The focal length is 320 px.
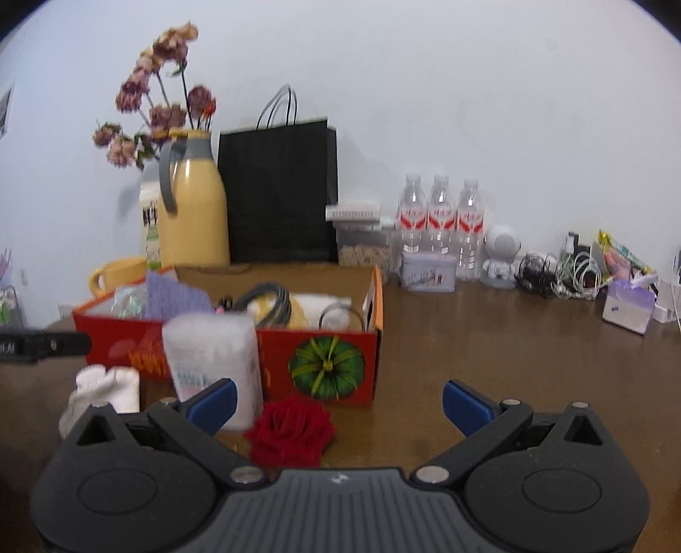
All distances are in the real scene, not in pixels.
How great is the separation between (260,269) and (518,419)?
16.50 inches

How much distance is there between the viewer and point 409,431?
8.72 inches

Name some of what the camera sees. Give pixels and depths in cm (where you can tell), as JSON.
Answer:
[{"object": "purple tissue pack", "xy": [628, 306]}, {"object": "red rose", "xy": [291, 431], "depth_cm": 18.2}, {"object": "red cardboard box", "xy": [323, 353], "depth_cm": 23.2}, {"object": "crumpled white tissue", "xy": [107, 389], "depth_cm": 21.7}]

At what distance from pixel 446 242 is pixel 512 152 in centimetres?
27.7

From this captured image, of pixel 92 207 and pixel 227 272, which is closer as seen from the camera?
pixel 227 272

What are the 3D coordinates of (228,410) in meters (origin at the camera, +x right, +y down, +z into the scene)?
(-0.044, 0.041, 0.115)

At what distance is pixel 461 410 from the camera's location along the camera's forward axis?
0.113 meters

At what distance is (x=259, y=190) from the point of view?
600 millimetres

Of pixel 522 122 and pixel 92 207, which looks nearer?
pixel 522 122

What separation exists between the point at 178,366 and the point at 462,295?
49.7 cm

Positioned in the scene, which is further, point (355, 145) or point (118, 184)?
point (118, 184)

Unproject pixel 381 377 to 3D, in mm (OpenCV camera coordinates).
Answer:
(39, 67, 296)

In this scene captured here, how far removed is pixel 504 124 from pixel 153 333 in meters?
0.761

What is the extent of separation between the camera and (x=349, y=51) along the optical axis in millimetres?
556

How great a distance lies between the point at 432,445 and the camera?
20.6cm

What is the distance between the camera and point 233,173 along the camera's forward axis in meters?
0.600

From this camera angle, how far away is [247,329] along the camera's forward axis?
20.2cm

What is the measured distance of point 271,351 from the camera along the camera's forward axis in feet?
0.772
